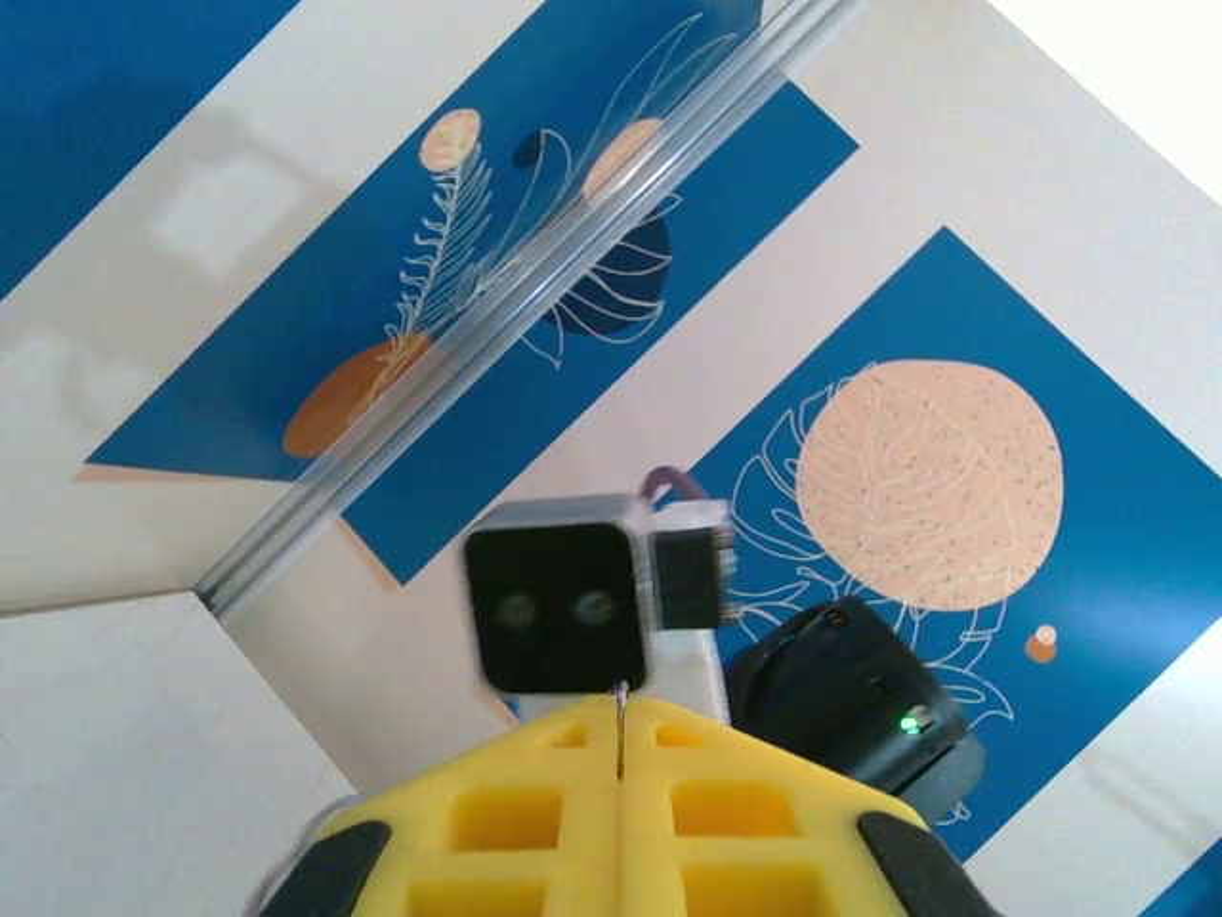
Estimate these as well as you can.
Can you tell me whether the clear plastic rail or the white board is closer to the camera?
The white board sits closer.

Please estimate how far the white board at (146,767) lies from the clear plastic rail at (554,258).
Straight line: 525 millimeters.

